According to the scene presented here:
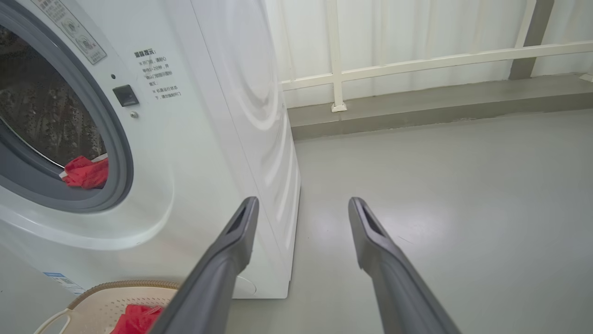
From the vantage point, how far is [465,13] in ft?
3.18

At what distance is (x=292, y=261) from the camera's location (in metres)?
0.59

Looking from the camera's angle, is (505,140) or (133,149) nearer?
(133,149)

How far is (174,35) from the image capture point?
0.673 feet

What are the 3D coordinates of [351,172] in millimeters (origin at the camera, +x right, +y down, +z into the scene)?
(216, -51, 876)

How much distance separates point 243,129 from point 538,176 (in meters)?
0.90

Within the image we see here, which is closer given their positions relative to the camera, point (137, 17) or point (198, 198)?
point (137, 17)

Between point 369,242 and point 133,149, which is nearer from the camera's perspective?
point 369,242

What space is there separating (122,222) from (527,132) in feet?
4.40

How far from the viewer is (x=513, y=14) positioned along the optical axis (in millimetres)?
951

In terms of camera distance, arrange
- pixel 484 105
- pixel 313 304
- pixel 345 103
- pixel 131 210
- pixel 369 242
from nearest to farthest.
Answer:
1. pixel 369 242
2. pixel 131 210
3. pixel 313 304
4. pixel 484 105
5. pixel 345 103

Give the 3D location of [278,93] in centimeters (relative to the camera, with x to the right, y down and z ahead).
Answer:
(-4.6, -25.0, 61.6)

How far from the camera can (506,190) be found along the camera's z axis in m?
0.66

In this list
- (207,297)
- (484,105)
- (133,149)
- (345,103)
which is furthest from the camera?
(345,103)

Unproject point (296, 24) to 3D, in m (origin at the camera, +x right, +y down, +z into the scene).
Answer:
(0.005, -0.747, 1.038)

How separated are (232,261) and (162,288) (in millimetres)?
489

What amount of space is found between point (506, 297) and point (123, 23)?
2.424 feet

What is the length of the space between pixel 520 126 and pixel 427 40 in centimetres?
54.7

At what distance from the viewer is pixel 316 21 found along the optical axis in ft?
3.36

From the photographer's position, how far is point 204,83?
0.24m

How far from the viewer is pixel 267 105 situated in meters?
0.49

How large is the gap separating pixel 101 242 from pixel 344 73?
1.12 m

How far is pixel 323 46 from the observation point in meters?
1.08
